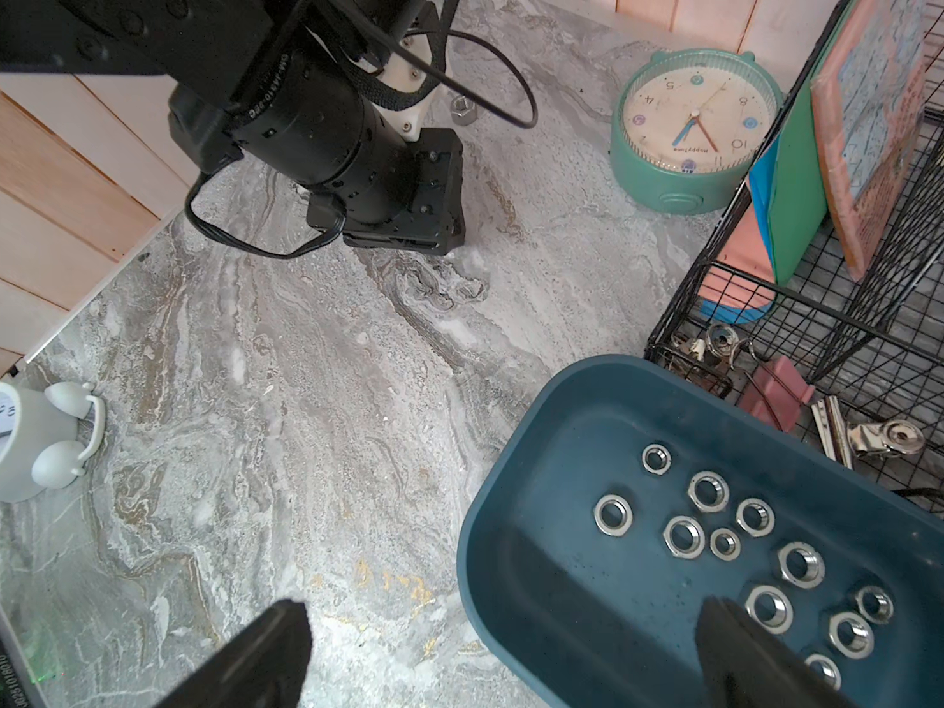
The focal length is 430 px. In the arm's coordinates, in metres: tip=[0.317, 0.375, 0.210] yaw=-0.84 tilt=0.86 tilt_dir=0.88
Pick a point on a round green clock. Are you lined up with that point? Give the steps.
Round green clock: pixel (698, 104)
Where the gripper would land, going straight down: (560, 586)
Gap right in the picture ≈ 0.123 m
Gap up in the picture ≈ 0.328 m
Picture right, in the arm's axes = (cos(yaw), sin(yaw)) = (cos(-0.84), sin(-0.84)) = (0.667, -0.745)
Picture up, in the arm's axes = (-sin(yaw), cos(yaw)) = (0.745, 0.667)
Move = gap right × picture right + gap up × picture up = 0.123 × (0.667, -0.745) + 0.328 × (0.745, 0.667) = (0.326, 0.127) m
Goal = tip + move = (0.317, 0.375) + (0.326, 0.127) = (0.643, 0.502) m
Distance to move = √(0.326² + 0.127²) = 0.350 m
Lined up (within 0.02 m)? 0.350 ≥ 0.02, so no
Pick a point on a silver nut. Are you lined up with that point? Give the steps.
Silver nut: pixel (461, 113)
Where the gripper would land, going straight down: (560, 586)
Gap right in the picture ≈ -0.082 m
Gap up in the picture ≈ 0.391 m
Picture right, in the arm's axes = (cos(yaw), sin(yaw)) = (cos(-0.84), sin(-0.84)) = (0.667, -0.745)
Picture up, in the arm's axes = (-sin(yaw), cos(yaw)) = (0.745, 0.667)
Move = gap right × picture right + gap up × picture up = -0.082 × (0.667, -0.745) + 0.391 × (0.745, 0.667) = (0.237, 0.322) m
Goal = tip + move = (0.317, 0.375) + (0.237, 0.322) = (0.554, 0.697) m
Distance to move = √(0.237² + 0.322²) = 0.400 m
Lined up (within 0.02 m)? 0.400 ≥ 0.02, so no
